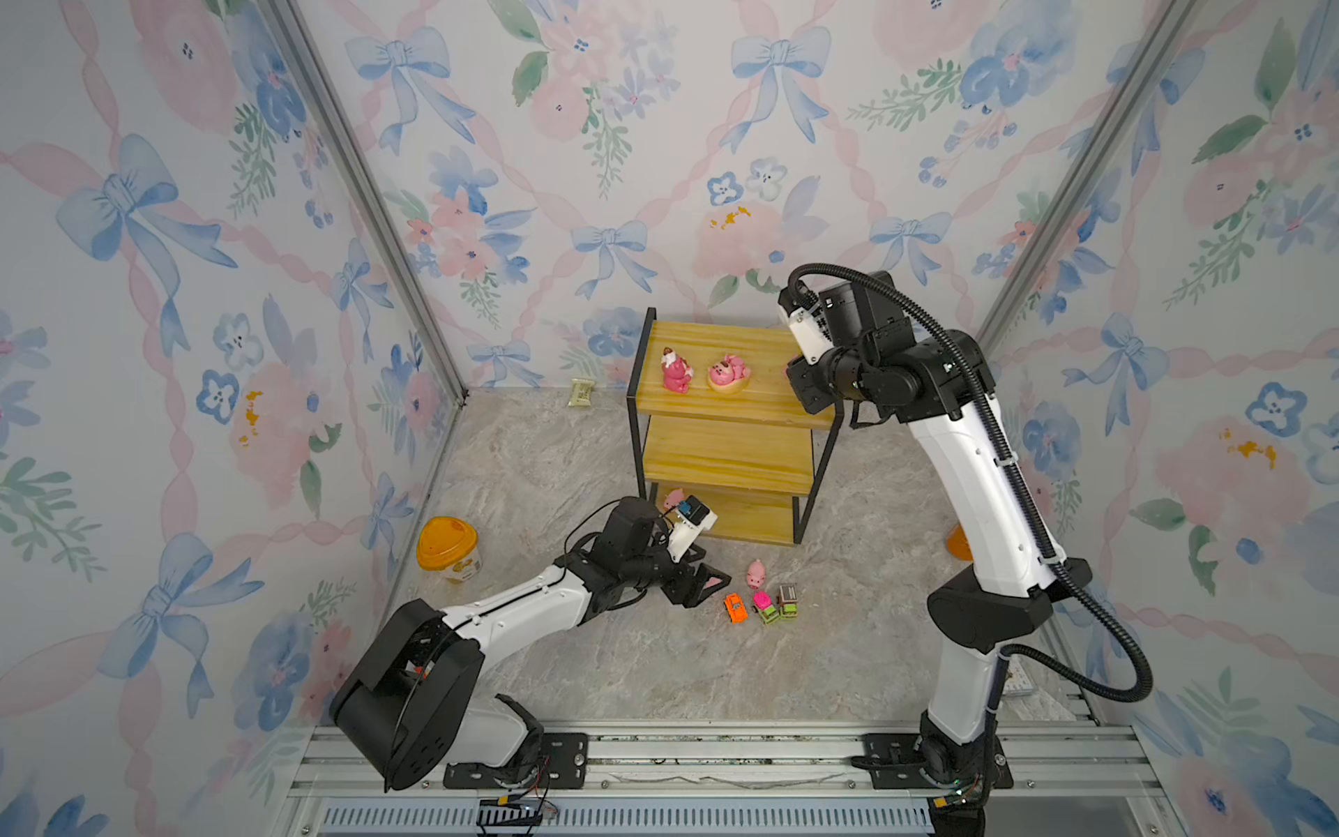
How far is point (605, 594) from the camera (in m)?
0.639
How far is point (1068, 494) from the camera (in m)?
0.912
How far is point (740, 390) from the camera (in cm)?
74.8
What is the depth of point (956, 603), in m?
0.509
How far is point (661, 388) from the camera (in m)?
0.750
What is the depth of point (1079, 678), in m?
0.476
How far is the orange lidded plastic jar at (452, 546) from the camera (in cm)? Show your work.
Edge pixels: (440, 571), (465, 520)
Real size ≈ 8.9 cm
Size in pixels = √((465 − 440)² + (571 − 520)²) = 57 px
Focal length ≈ 520 px
Depth = focal length × real size ÷ size in pixels = 520 × 8.9 ÷ 57 = 81.2 cm
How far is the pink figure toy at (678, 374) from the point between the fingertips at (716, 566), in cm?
31.8
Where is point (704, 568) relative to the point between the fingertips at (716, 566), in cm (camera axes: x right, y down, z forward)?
-2.3, -1.8, -8.9
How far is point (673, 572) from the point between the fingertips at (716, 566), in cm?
10.7
